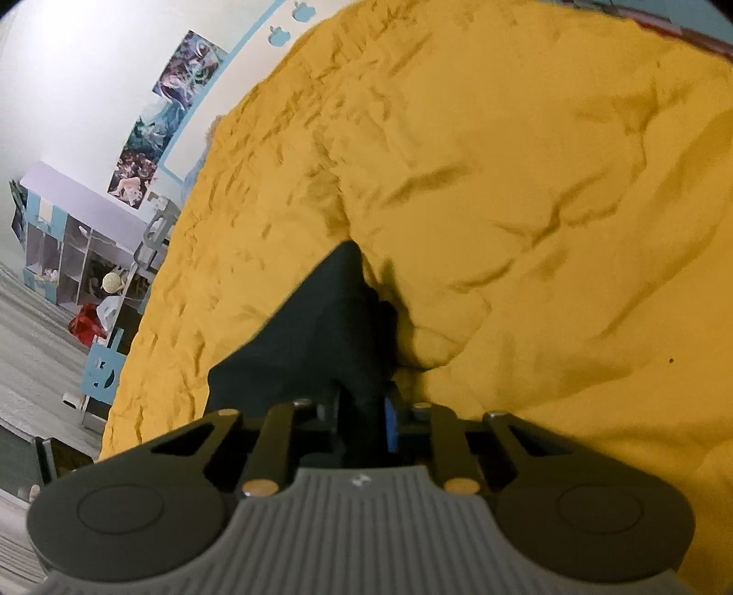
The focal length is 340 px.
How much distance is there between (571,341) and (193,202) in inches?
53.36

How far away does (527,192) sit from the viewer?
0.466ft

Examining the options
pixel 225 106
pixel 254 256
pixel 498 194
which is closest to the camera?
pixel 498 194

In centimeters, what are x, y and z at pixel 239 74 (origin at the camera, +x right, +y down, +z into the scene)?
(-57.4, -108.5, 126.0)

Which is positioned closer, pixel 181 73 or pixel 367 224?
pixel 367 224

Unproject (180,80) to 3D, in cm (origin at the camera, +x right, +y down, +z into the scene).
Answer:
(-90.9, -112.9, 126.0)

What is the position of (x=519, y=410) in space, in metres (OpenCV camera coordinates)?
(0.053, 0.035, 0.104)

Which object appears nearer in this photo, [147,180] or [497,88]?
[497,88]

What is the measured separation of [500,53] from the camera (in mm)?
239

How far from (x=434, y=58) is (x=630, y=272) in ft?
1.360

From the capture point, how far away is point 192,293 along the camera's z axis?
2.496 feet

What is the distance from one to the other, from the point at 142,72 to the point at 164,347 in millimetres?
1522

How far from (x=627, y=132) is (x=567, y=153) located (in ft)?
0.112

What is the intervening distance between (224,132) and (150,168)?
0.808 metres

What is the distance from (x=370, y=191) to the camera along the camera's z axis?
0.910 ft

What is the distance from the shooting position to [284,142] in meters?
0.754

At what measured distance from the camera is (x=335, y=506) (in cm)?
5.3

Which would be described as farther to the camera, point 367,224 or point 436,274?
point 367,224

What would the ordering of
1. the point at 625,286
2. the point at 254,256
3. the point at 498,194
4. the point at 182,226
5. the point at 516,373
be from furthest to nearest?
the point at 182,226
the point at 254,256
the point at 498,194
the point at 516,373
the point at 625,286

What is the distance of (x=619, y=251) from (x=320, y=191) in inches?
12.71

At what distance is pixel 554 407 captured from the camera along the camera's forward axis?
0.094m

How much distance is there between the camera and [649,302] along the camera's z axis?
81 millimetres

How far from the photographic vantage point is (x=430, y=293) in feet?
0.546
